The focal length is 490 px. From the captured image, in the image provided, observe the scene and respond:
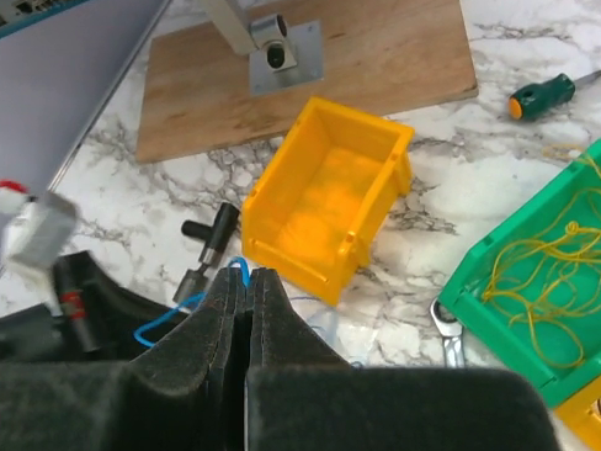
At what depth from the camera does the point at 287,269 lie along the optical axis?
492 mm

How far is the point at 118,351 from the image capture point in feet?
1.148

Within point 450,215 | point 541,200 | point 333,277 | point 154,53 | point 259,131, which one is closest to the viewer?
point 541,200

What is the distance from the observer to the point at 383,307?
48.4 centimetres

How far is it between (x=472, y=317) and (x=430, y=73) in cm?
28.4

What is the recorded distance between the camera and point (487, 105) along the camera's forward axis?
530 millimetres

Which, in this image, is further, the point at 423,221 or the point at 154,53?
the point at 154,53

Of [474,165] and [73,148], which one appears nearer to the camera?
[474,165]

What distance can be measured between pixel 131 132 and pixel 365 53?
0.348 meters

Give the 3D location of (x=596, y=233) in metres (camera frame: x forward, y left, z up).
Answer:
(0.416, -0.247, -0.006)

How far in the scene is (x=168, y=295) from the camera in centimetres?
56.5

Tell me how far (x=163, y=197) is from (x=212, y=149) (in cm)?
9.0

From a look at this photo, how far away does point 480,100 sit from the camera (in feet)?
1.752

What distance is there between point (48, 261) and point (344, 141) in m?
0.342

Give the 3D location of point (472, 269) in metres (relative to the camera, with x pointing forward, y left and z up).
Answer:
(0.405, -0.140, -0.036)

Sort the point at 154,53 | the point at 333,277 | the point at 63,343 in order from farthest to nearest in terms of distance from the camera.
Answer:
the point at 154,53, the point at 333,277, the point at 63,343

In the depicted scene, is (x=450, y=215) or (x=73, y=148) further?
(x=73, y=148)

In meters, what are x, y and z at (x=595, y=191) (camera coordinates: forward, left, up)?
(0.409, -0.242, 0.028)

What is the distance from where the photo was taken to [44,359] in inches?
12.27

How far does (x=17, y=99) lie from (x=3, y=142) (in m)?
0.066

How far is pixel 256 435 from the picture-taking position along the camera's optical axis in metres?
0.031

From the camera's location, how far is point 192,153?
63.1 cm

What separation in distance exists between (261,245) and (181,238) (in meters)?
0.140
